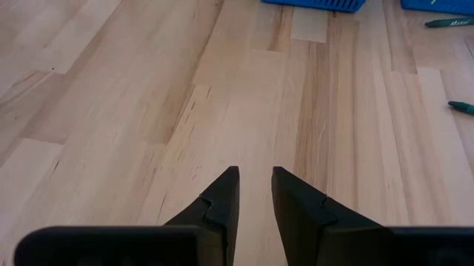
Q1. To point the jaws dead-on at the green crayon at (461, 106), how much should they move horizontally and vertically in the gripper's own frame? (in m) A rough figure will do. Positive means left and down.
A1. -0.20, 0.00

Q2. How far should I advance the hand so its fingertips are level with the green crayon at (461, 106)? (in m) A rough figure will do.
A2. 0.12

